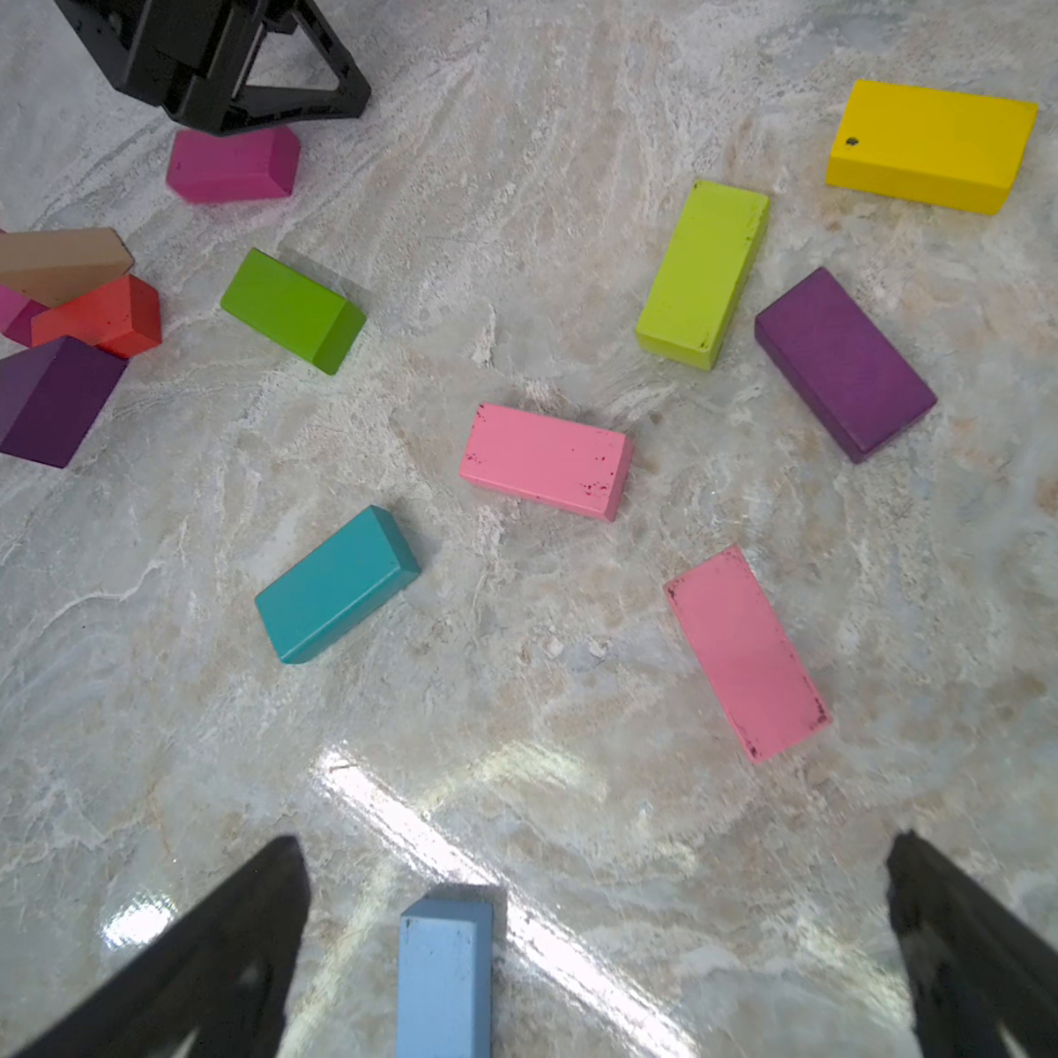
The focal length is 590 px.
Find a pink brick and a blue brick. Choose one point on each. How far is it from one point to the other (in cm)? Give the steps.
Pink brick: pixel (752, 666), depth ≈ 19.1 cm
Blue brick: pixel (358, 567), depth ≈ 22.8 cm
Difference across the image ≈ 14.5 cm
Depth difference = 22.8 - 19.1 = 3.7 cm
Total distance = √(difference across the image² + depth difference²) = √(14.5² + 3.7²) = 15.0 cm
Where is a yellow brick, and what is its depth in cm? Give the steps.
Position in the image: (928, 145)
Edge pixels: (839, 127), (1020, 160)
Apparent span = √((1020 - 839)² + (160 - 127)²) = 184 px
True span ≈ 6.0 cm
Depth = focal length × true span / apparent span = 590 × 6.0 / 184 = 19.2 cm
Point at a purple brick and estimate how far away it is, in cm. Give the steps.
Position in the image: (840, 361)
Edge pixels: (786, 293), (898, 433)
Apparent span = √((898 - 786)² + (433 - 293)²) = 179 px
True span ≈ 6.0 cm
Depth = focal length × true span / apparent span = 590 × 6.0 / 179 = 19.8 cm
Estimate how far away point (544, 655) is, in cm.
22.2
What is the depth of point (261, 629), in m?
0.250
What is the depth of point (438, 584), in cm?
23.6
